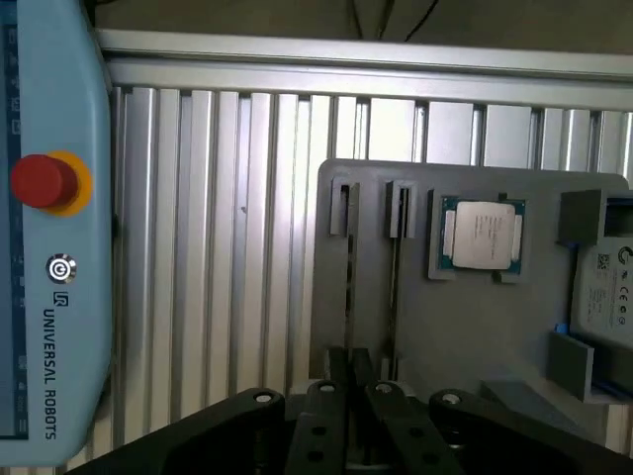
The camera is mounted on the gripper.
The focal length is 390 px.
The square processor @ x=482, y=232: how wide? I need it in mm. It measures about 51 millimeters.
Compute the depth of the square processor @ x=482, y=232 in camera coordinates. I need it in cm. It's roughly 24.2 centimeters from the lens.
